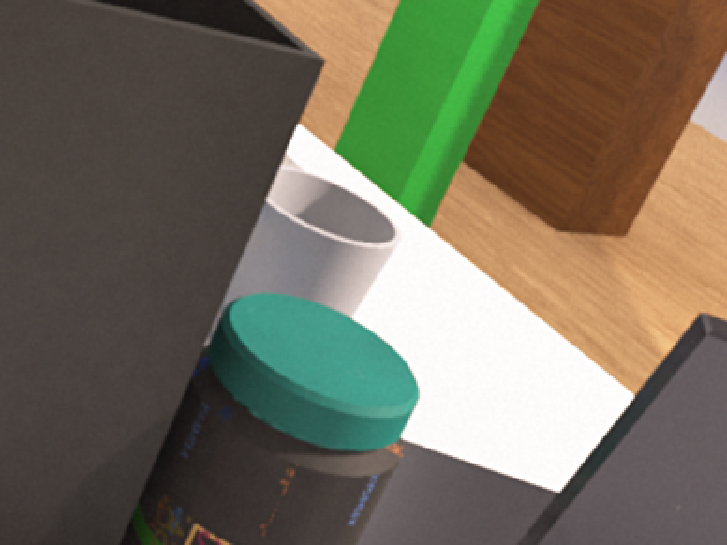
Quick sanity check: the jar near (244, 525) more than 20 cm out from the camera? yes
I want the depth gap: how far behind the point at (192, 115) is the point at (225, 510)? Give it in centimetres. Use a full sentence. Depth-wise, the point at (225, 510) exceeds the point at (192, 115) by 6.1 cm.
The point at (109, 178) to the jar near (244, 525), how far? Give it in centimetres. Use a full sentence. distance from the point at (109, 178) to the jar near (244, 525) is roughly 11.5 cm
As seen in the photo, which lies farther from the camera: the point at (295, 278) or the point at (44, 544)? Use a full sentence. Between the point at (295, 278) and the point at (44, 544), the object deeper in the scene is the point at (295, 278).
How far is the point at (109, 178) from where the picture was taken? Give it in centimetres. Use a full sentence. Seen from the camera, the point at (109, 178) lies at a depth of 31.0 cm.
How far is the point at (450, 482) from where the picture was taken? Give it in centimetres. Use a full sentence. Seen from the camera, the point at (450, 482) lies at a depth of 61.8 cm.
